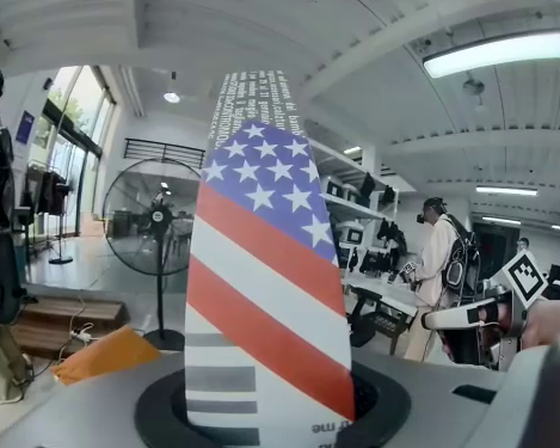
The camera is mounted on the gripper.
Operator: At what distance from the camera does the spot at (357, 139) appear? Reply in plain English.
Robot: By my estimate, the spot at (357, 139) is 2.58 m from the camera.
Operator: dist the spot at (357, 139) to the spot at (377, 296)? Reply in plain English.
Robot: Going straight from the spot at (357, 139) to the spot at (377, 296) covers 2.34 m.
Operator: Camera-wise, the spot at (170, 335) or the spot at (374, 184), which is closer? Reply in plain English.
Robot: In the depth comparison of the spot at (170, 335) and the spot at (374, 184), the closer one is the spot at (170, 335).
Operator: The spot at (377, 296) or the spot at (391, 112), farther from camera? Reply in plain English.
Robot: Between the spot at (377, 296) and the spot at (391, 112), the one lying at greater depth is the spot at (391, 112).
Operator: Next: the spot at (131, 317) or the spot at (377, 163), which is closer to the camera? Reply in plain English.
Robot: Comparing the spot at (131, 317) with the spot at (377, 163), the nearer to the camera is the spot at (131, 317).
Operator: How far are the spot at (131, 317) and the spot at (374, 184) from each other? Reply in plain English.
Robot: From the spot at (131, 317) to the spot at (374, 184) it is 2.88 m.
